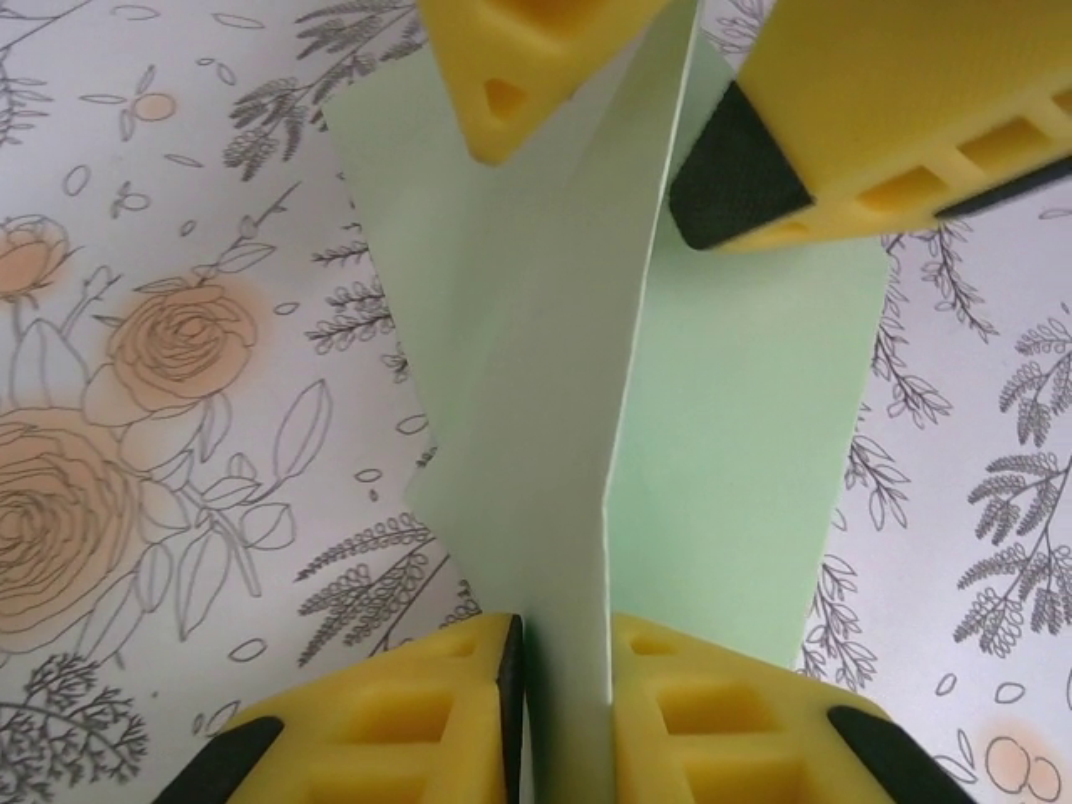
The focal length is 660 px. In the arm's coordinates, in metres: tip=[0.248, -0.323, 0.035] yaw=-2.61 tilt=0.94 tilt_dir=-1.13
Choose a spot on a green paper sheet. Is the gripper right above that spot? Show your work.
Green paper sheet: pixel (511, 267)
Where the gripper would land: (554, 641)
Error right in the image ≈ -0.006 m
Error up in the image ≈ 0.074 m
Image right, in the arm's axes = (cos(yaw), sin(yaw)) = (cos(-2.61), sin(-2.61)) = (-0.862, -0.507)
Image up, in the arm's axes = (-sin(yaw), cos(yaw)) = (0.507, -0.862)
Move = error right × image right + error up × image up = -0.006 × (-0.862, -0.507) + 0.074 × (0.507, -0.862) = (0.043, -0.061) m
Target = tip + move = (0.248, -0.323) + (0.043, -0.061) = (0.291, -0.384) m
Distance to move = √(0.043² + (-0.061)²) = 0.075 m
Lined up (within 0.02 m)? 0.075 ≥ 0.02, so no
